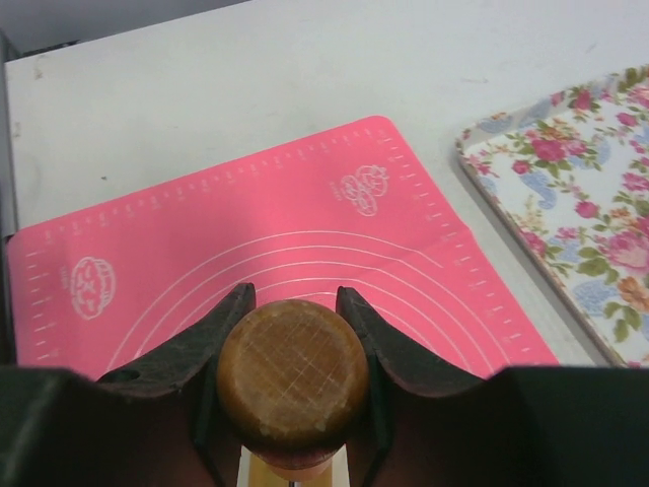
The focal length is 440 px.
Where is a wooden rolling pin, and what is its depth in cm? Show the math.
Location: (293, 360)
Edge pixels: (254, 454), (327, 308)
Span in the image = √((327 - 254)² + (454 - 308)²) = 163 px
Physical span ≈ 3.0 cm
Depth = focal length × physical span / span in the image = 440 × 3.0 / 163 = 8.1 cm
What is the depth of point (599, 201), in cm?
31.6
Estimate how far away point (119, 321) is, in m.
0.28
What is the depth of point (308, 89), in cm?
38.2
